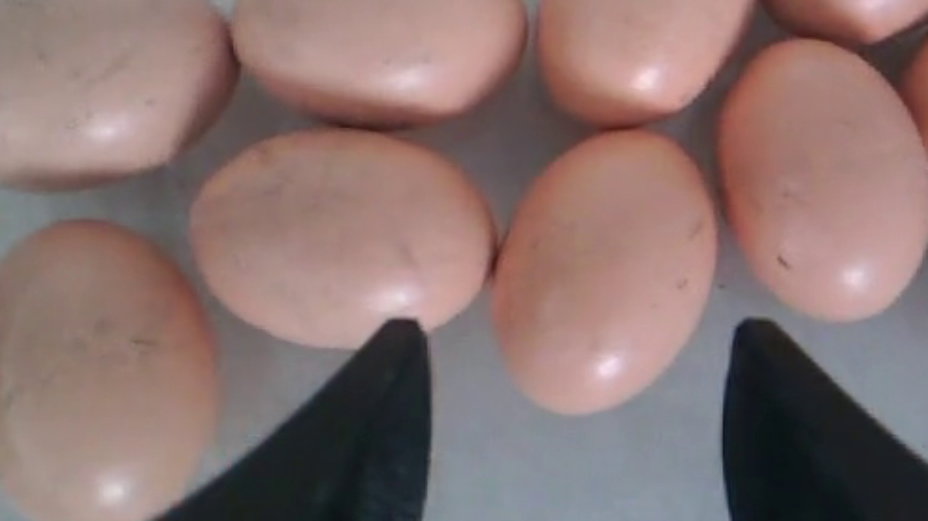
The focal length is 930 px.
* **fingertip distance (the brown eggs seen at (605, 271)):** 4.5 centimeters.
